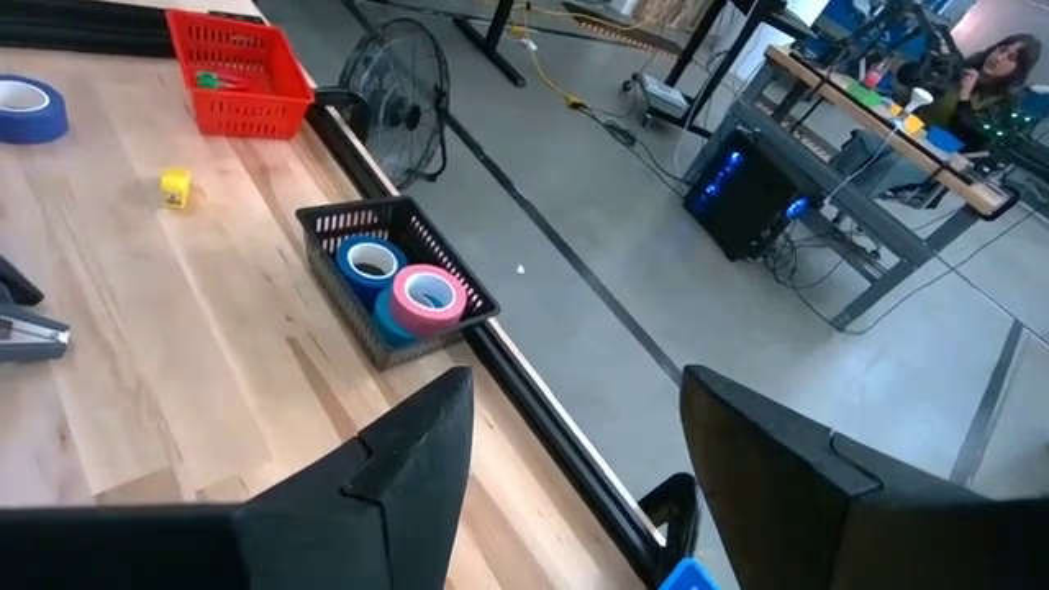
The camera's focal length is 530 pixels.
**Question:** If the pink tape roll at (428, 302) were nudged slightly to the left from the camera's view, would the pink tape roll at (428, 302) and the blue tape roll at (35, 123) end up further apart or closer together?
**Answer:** Closer together

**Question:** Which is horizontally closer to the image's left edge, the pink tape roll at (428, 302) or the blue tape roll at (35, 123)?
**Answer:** The blue tape roll

